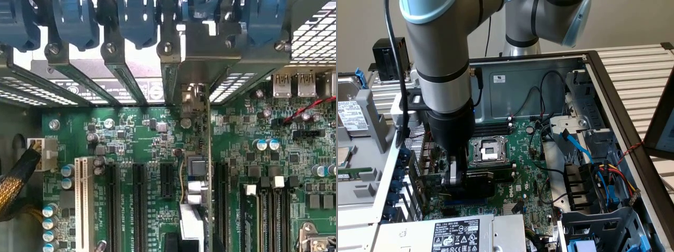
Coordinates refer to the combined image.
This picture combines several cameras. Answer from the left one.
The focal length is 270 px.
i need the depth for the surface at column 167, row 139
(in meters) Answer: 0.206m
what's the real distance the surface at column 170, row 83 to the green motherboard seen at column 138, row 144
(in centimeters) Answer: 8.5cm
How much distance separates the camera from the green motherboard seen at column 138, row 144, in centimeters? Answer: 20.6cm
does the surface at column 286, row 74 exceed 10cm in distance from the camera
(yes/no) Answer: yes
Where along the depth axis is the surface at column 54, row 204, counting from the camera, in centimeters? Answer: 20.1cm
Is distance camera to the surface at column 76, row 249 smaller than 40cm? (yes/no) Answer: yes
